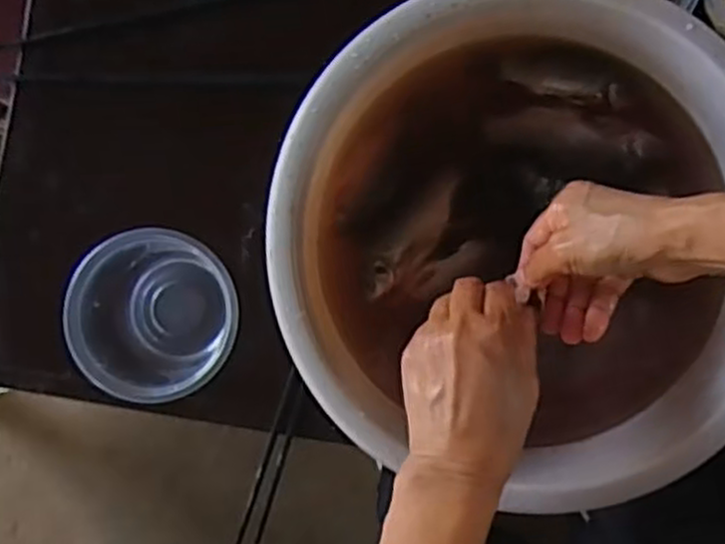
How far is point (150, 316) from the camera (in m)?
0.496
